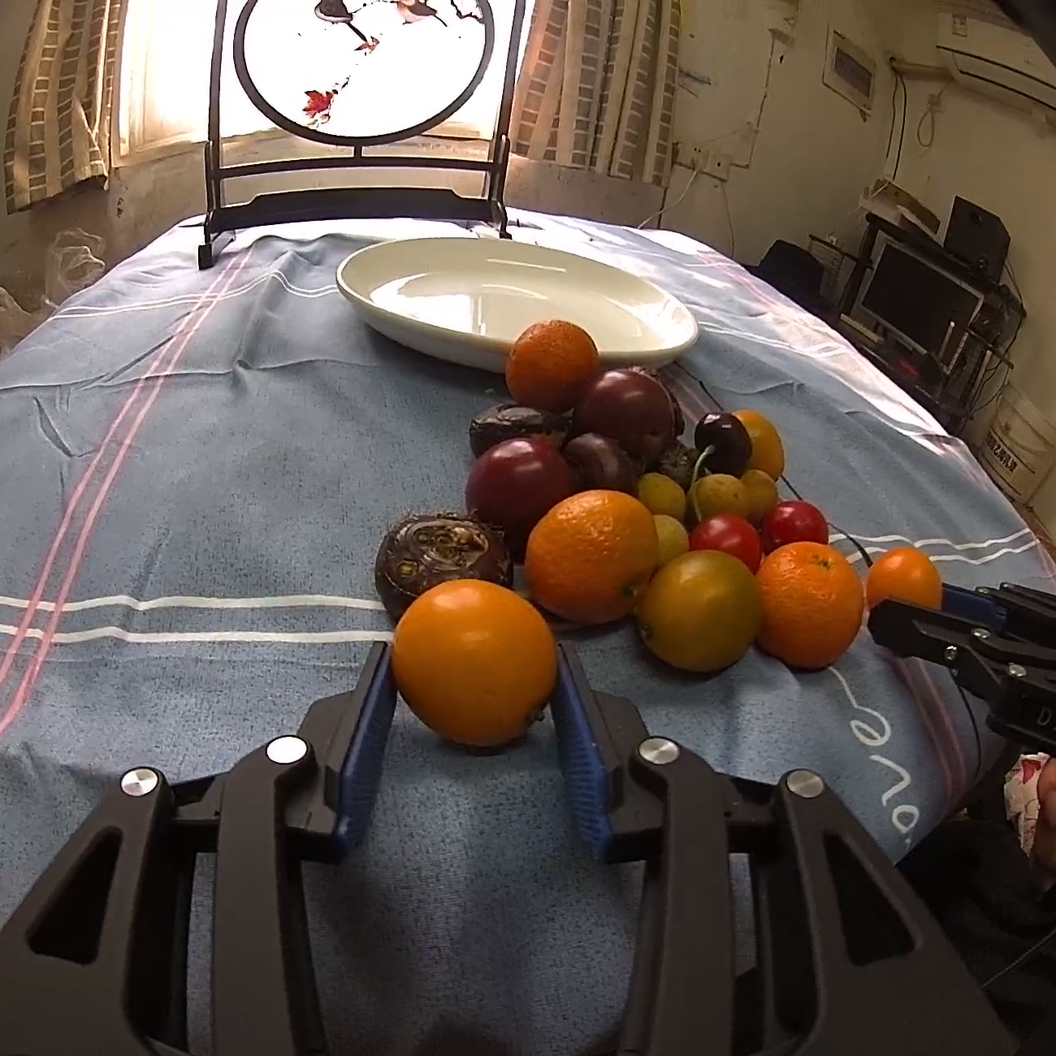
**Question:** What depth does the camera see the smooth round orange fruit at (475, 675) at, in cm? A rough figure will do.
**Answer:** About 10 cm.

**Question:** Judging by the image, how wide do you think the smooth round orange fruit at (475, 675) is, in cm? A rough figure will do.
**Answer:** Around 4 cm, I'd say.

